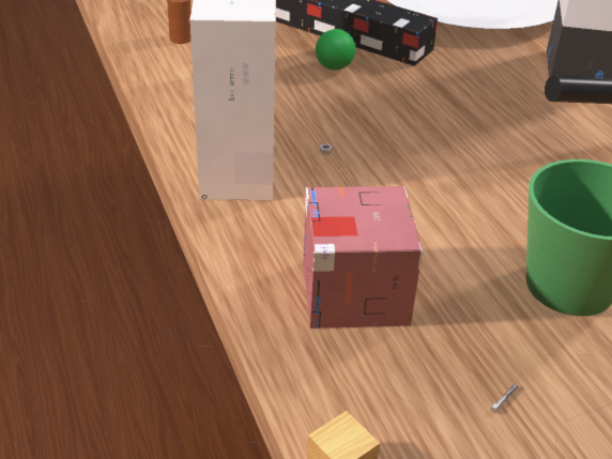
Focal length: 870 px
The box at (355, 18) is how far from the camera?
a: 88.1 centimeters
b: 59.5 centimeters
a: 88.1 centimeters
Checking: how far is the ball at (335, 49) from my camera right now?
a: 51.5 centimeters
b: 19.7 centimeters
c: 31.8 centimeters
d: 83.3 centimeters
d: 83.3 centimeters
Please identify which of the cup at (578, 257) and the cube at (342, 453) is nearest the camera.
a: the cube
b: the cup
a: the cube
